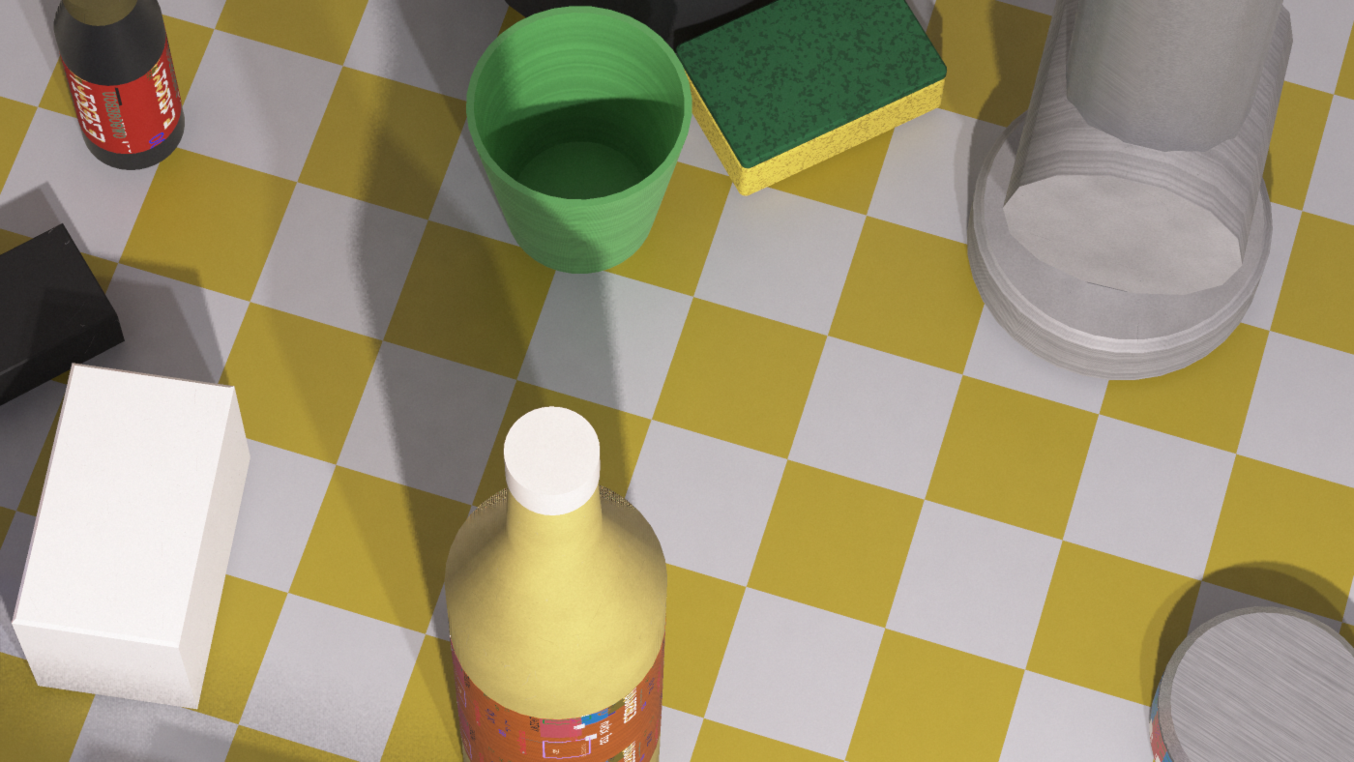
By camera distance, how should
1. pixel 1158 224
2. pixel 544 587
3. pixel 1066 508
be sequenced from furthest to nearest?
1. pixel 1066 508
2. pixel 1158 224
3. pixel 544 587

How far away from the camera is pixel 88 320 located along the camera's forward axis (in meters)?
1.49

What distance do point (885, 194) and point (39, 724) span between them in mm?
405

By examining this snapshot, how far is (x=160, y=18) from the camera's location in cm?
147.4

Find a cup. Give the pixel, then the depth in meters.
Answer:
(579, 132), 1.545 meters

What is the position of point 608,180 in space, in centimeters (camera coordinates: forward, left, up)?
(154.3, 2.8, 8.2)

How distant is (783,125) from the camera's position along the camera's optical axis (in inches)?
59.99

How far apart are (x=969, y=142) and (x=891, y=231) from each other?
0.174ft

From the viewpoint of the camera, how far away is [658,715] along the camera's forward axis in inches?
54.19

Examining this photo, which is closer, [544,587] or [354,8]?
[544,587]

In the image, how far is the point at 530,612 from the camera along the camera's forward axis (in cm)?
124.1

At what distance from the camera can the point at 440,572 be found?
1478 millimetres

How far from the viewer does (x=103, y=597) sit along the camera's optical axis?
1393mm

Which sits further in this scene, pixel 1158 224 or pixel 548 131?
pixel 548 131

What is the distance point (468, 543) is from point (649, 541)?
0.06 metres

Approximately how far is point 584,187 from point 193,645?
0.26 m

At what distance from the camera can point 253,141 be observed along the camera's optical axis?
1.55 meters

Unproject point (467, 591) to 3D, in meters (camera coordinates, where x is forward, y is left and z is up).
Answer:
(1.260, 0.070, -0.071)

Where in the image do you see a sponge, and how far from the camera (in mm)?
(808, 82), 1532 mm
